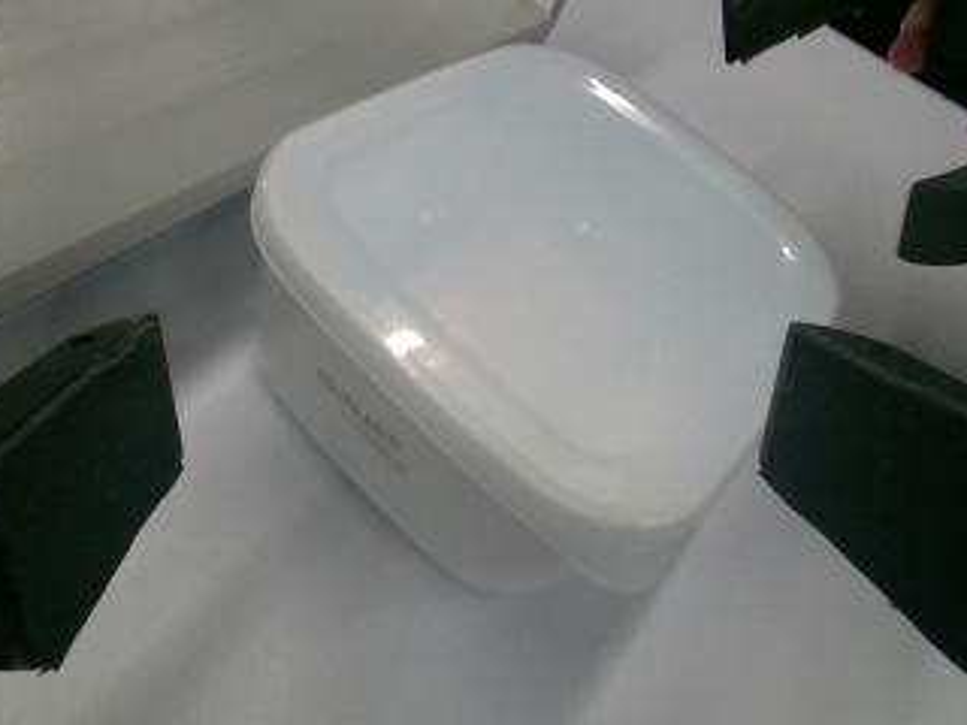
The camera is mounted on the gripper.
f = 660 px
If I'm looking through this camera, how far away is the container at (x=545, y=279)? around 14.2 cm
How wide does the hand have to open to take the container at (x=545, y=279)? around 11.4 cm
